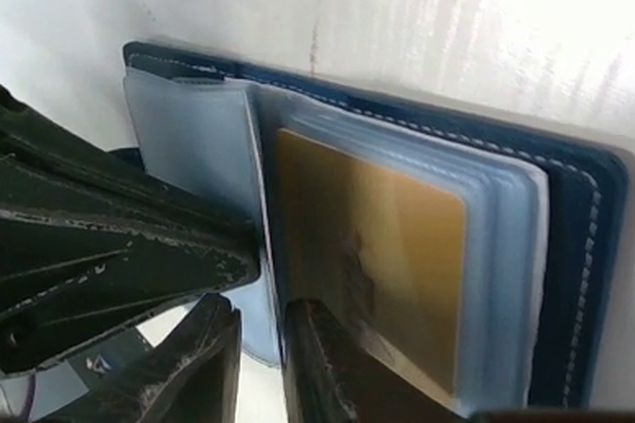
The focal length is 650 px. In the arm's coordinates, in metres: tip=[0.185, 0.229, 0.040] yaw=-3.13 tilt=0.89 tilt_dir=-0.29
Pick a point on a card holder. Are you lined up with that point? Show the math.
Card holder: at (584, 173)
Where the gripper would land if it went straight down: (328, 270)
Offset right in the picture ≈ 0.050 m
Offset up in the picture ≈ 0.049 m
Picture right, in the arm's axes = (cos(yaw), sin(yaw)) = (cos(-3.13), sin(-3.13)) = (-1.000, -0.012)
Picture up, in the arm's axes = (-sin(yaw), cos(yaw)) = (0.012, -1.000)
Move = offset right * picture right + offset up * picture up = 0.050 * (-1.000, -0.012) + 0.049 * (0.012, -1.000) = (-0.049, -0.050) m
New position = tip + move = (0.185, 0.229) + (-0.049, -0.050) = (0.136, 0.179) m
Length of the move = sqrt((-0.049)^2 + (-0.050)^2) = 0.070 m
Lined up (within 0.02 m)? 0.070 >= 0.02, so no
